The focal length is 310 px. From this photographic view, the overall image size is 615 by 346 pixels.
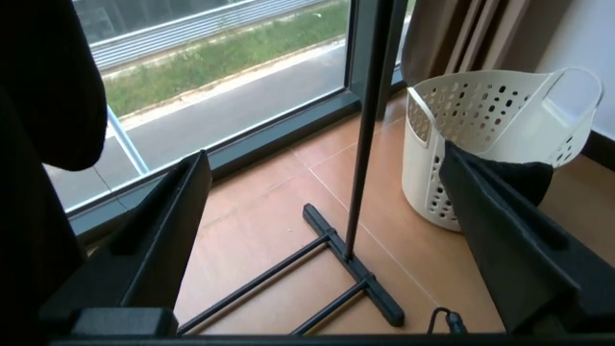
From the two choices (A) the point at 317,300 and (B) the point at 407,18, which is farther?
(B) the point at 407,18

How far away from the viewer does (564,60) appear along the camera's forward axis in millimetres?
1049

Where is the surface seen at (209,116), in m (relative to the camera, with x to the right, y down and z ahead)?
(-0.319, -0.197, 1.045)

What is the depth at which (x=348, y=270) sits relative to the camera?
88.9cm

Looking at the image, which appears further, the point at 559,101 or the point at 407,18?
the point at 407,18

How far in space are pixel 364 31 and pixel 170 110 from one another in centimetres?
69.8

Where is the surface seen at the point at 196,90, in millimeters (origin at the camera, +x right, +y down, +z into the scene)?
(-333, -263, 963)

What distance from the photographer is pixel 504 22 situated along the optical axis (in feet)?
3.19

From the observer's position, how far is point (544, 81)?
848mm

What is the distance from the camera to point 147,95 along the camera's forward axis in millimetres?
891

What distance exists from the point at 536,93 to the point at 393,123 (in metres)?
0.50

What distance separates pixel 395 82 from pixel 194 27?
34.24 inches

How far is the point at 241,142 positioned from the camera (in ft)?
3.76

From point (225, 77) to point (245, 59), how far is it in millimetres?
87

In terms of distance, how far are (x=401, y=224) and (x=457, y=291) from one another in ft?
0.79

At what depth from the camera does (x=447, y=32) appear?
40.79 inches

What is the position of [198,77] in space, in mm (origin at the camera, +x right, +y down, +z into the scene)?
(-321, -299, 945)

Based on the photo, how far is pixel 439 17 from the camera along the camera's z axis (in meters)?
1.02

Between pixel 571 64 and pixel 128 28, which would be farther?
pixel 571 64

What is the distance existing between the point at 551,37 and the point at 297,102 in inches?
36.00

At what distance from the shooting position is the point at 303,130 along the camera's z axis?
1.21m
